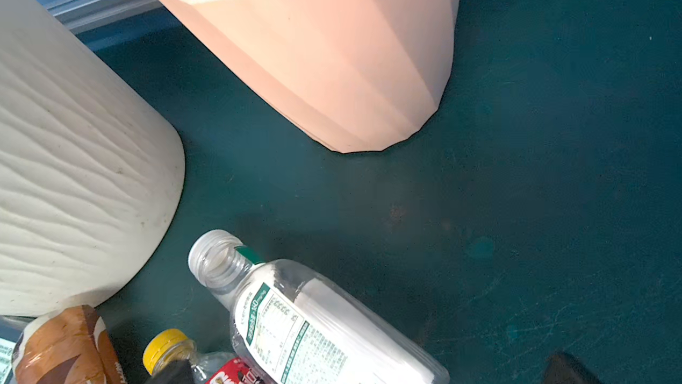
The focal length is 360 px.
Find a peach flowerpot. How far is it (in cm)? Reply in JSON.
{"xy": [330, 42], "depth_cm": 18.6}
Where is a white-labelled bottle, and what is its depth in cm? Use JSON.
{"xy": [330, 358], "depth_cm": 19.7}
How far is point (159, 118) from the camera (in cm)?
37.9
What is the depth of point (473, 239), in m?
0.263
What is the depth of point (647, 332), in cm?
21.1
